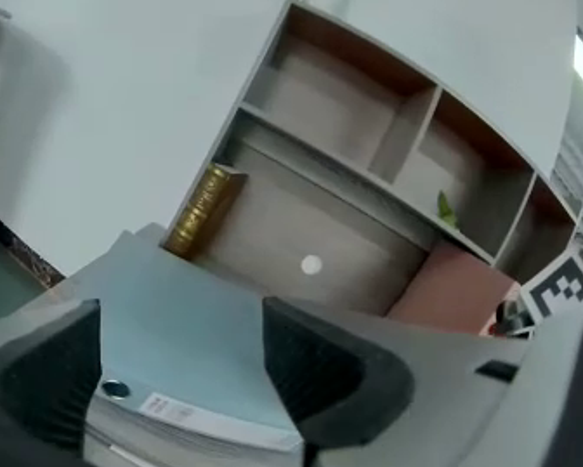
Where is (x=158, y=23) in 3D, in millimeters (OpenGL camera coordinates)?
(-279, 501, -437)

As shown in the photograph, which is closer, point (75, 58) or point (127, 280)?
point (127, 280)

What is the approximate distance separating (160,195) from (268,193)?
257 millimetres

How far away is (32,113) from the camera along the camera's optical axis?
44.1 cm

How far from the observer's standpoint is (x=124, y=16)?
41.2 cm

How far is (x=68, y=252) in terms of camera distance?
1.910 feet

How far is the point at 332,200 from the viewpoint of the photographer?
608 millimetres

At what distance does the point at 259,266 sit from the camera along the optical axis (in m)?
0.639

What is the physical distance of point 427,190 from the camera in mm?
632

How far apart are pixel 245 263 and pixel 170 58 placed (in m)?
0.525

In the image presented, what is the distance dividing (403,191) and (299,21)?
16.77 inches

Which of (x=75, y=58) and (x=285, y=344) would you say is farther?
(x=75, y=58)

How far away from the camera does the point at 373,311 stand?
71.1 cm

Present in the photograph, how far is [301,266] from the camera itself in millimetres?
651

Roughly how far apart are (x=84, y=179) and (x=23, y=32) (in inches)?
22.13

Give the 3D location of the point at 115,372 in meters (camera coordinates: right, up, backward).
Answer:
(-0.142, -0.135, -0.193)

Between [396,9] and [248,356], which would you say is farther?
[396,9]

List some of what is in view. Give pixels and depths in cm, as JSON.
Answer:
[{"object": "binder", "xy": [184, 330], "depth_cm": 29.4}]
